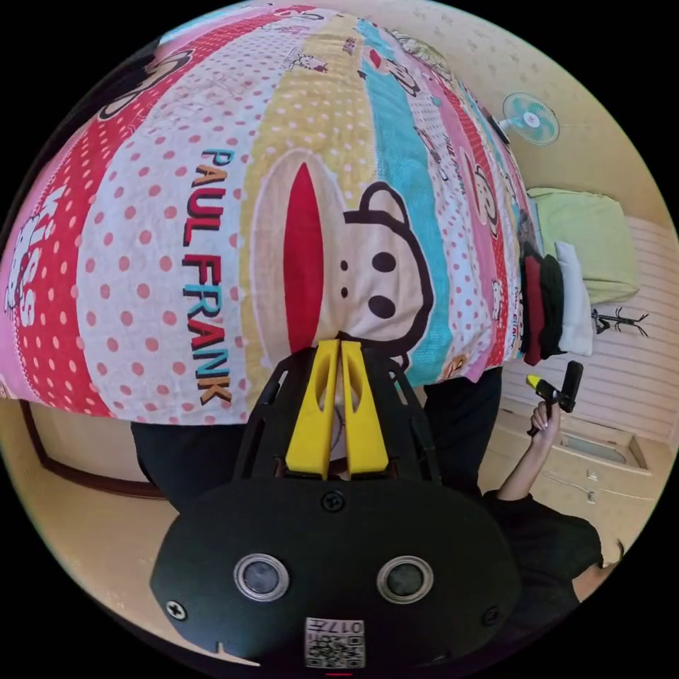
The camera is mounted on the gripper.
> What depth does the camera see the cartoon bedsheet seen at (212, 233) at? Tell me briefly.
Close to 0.084 m.
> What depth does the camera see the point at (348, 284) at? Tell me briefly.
Close to 0.132 m.
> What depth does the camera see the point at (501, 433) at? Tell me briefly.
Close to 1.123 m.
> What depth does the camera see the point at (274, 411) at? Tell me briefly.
Close to 0.078 m.
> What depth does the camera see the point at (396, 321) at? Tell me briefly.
Close to 0.159 m.
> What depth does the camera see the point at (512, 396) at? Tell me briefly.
Close to 1.726 m.
